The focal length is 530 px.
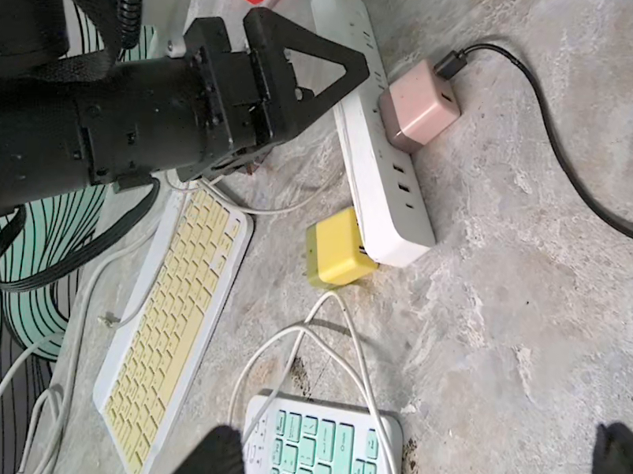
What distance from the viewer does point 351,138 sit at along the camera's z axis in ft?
1.13

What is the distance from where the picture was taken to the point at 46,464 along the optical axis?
0.71m

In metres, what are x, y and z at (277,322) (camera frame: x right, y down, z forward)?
(-0.025, 0.058, 0.431)

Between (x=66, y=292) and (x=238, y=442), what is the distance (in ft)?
2.53

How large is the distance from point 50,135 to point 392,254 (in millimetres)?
185

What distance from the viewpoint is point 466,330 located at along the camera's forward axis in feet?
0.99

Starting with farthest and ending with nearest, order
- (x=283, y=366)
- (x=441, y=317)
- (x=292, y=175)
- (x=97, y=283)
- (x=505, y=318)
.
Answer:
(x=97, y=283) → (x=292, y=175) → (x=283, y=366) → (x=441, y=317) → (x=505, y=318)

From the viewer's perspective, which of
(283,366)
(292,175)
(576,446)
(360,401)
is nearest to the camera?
(576,446)

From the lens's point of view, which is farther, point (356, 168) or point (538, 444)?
point (356, 168)

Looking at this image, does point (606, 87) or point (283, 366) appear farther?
point (283, 366)

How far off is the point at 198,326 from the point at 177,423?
7.5 cm

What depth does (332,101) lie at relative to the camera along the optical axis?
1.081ft

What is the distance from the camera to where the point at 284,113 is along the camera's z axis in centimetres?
29.8

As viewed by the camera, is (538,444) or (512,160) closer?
(538,444)

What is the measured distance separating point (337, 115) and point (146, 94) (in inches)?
4.90

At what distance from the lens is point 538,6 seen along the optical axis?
0.29m

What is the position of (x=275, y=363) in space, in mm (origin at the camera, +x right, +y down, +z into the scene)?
(-26, 84, 423)

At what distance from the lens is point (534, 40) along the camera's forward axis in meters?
0.29

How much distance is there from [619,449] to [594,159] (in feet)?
0.68

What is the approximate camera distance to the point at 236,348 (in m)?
0.47

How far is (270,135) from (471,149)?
0.12 metres

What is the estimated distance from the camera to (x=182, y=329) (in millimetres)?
536

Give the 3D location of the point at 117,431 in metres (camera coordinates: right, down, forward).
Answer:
(-0.186, 0.171, 0.593)
